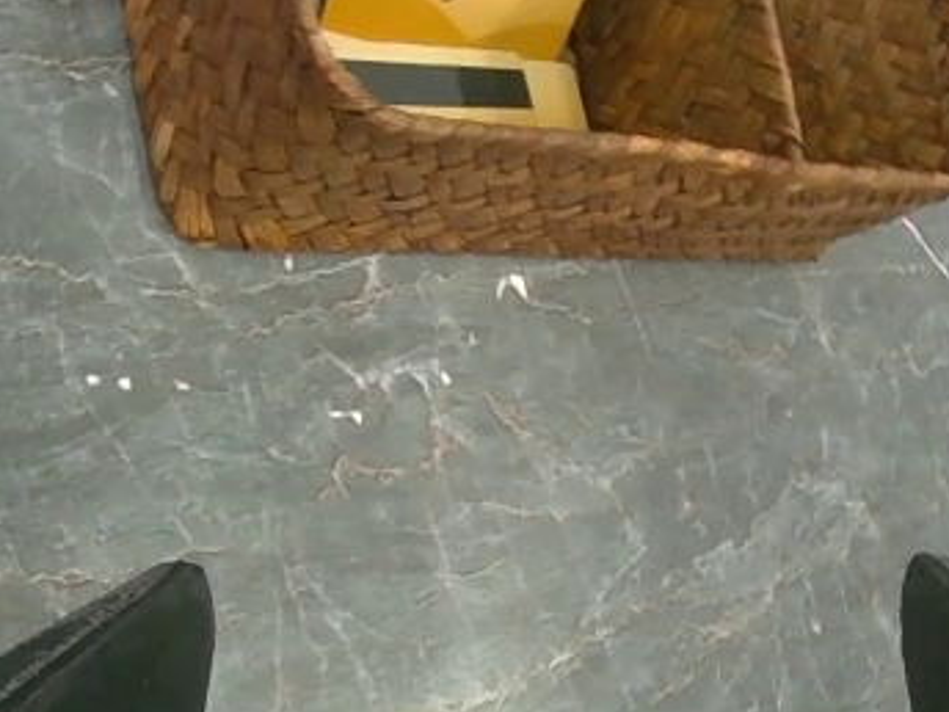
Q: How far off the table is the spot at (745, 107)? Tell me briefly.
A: Its height is 6.5 cm.
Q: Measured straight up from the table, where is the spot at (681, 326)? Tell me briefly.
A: It's 0.0 cm up.
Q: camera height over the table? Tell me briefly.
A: It's 26.6 cm up.
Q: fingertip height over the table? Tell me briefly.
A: The tips are 15.0 cm up.
